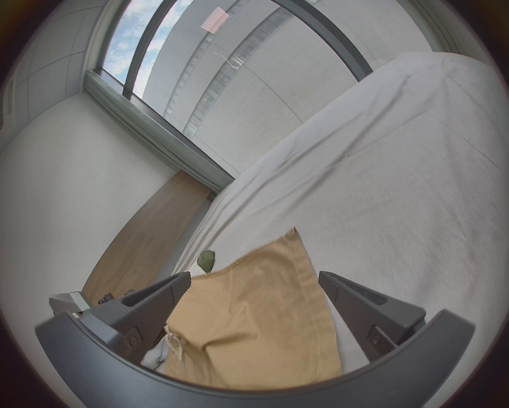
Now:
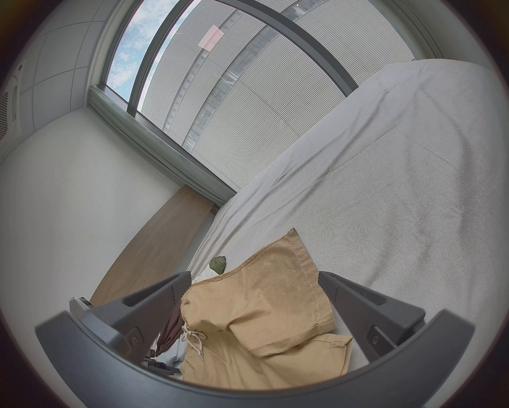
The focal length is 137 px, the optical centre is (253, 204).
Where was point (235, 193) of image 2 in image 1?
[233, 179]
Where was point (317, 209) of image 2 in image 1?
[327, 206]
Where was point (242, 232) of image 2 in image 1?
[235, 224]
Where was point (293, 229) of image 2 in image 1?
[293, 230]
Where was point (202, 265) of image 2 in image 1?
[191, 259]
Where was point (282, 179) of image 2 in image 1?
[285, 166]
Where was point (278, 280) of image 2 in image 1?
[270, 296]
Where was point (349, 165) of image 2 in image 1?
[371, 150]
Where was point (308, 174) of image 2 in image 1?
[316, 161]
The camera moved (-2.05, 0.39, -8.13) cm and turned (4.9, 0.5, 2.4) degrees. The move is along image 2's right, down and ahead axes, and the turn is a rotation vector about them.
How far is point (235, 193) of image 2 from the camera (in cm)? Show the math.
Same point in image 1: (233, 179)
Lens distortion: small
With the camera's turn undone = (233, 179) rotated by (-4.9, -0.5, -2.4) degrees = (231, 192)
Parallax in x = 231 - 235 = -4 px, too small to triangulate
Depth by eye ≈ 140.3 cm
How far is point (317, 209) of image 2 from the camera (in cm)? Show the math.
Same point in image 1: (327, 206)
Lens distortion: too large to triangulate
Depth by eye ≈ 30.6 cm
